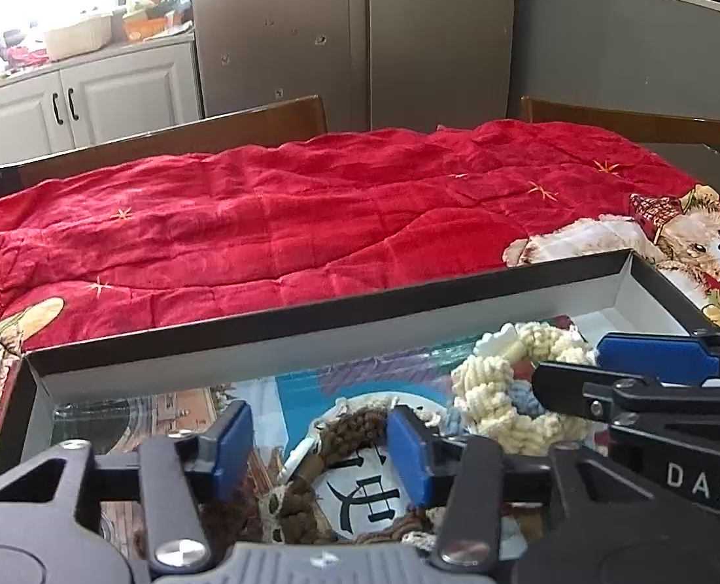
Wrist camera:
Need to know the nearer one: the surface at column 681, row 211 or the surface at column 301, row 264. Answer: the surface at column 301, row 264
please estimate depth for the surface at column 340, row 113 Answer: 49.6 in
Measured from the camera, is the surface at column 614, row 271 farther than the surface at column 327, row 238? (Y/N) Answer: N
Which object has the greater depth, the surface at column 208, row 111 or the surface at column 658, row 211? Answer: the surface at column 208, row 111
